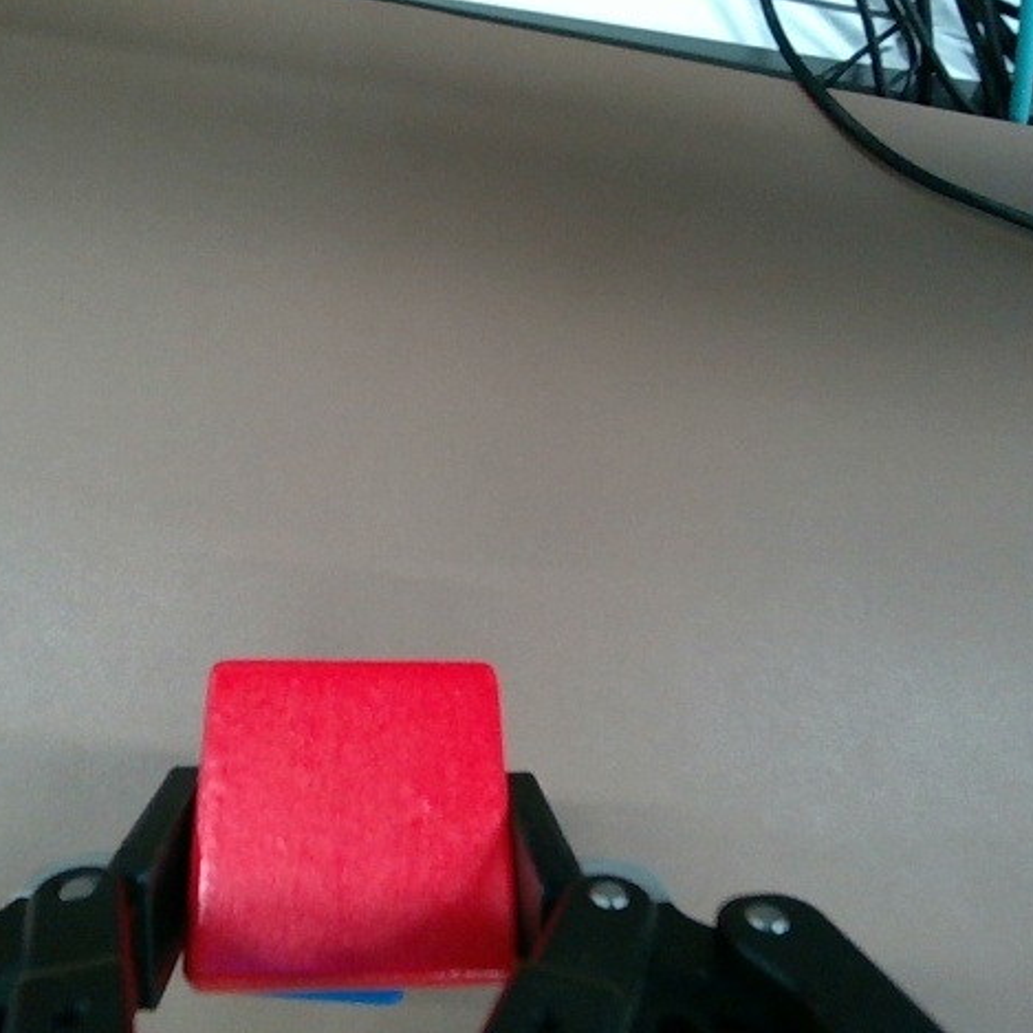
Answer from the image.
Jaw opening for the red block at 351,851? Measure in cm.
5.0 centimetres.

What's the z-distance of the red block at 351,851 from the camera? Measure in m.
0.135 metres.

